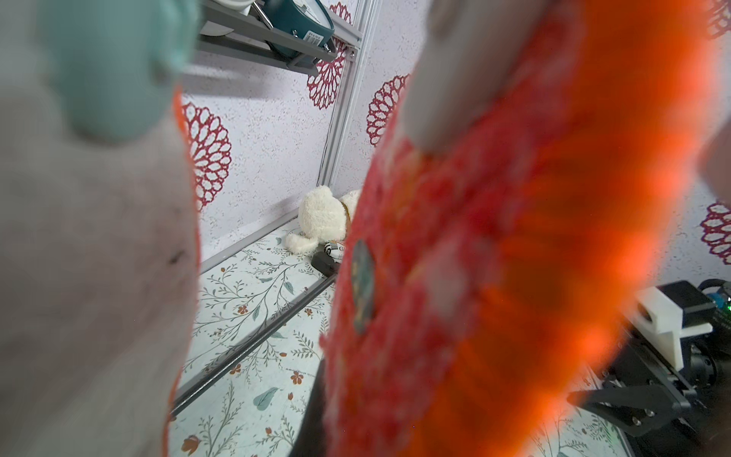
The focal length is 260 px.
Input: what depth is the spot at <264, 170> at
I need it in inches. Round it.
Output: 20 inches
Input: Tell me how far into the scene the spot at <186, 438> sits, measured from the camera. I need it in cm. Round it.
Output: 26 centimeters
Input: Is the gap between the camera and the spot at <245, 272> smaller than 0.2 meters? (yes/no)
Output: no
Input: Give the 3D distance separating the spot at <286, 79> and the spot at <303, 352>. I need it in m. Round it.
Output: 0.44 meters
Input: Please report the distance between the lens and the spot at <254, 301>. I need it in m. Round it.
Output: 0.42 meters
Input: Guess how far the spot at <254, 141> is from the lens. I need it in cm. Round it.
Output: 46 centimeters
